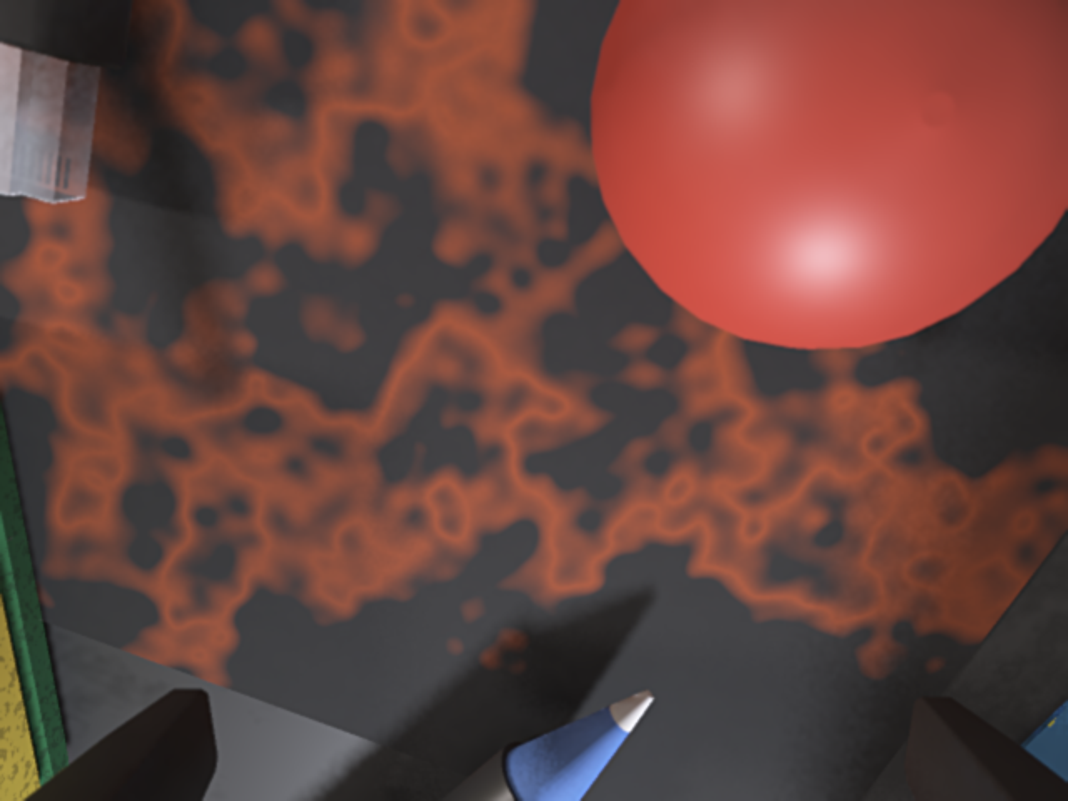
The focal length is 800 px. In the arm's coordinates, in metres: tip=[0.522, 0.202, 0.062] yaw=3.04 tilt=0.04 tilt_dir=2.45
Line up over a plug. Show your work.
Plug: pixel (54, 90)
Where the gripper would land: (551, 610)
Gap right in the picture ≈ -0.051 m
Gap up in the picture ≈ 0.070 m
Picture right, in the arm's axes = (cos(yaw), sin(yaw)) = (cos(3.04), sin(3.04)) = (-0.995, 0.101)
Picture up, in the arm's axes = (-sin(yaw), cos(yaw)) = (-0.101, -0.995)
Move = gap right × picture right + gap up × picture up = -0.051 × (-0.995, 0.101) + 0.070 × (-0.101, -0.995) = (0.044, -0.075) m
New position = tip + move = (0.522, 0.202) + (0.044, -0.075) = (0.566, 0.127) m
Length of the move = √(0.044² + (-0.075)²) = 0.087 m
Lined up before moving (within 0.02 m)? 0.087 ≥ 0.02, so no
